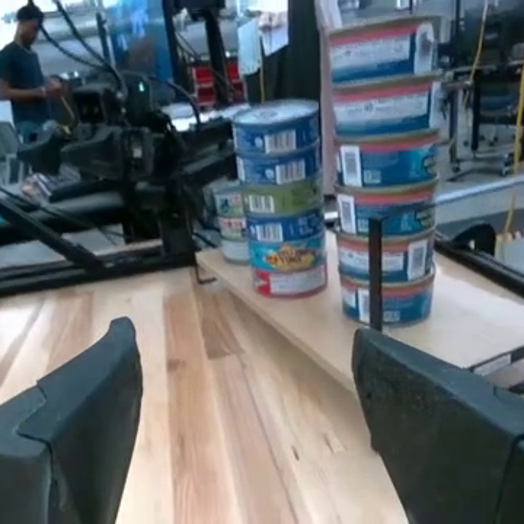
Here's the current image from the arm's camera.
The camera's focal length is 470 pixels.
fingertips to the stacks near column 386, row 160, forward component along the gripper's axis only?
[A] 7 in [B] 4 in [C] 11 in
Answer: [C] 11 in
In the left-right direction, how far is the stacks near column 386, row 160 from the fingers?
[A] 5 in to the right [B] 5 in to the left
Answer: [A] 5 in to the right
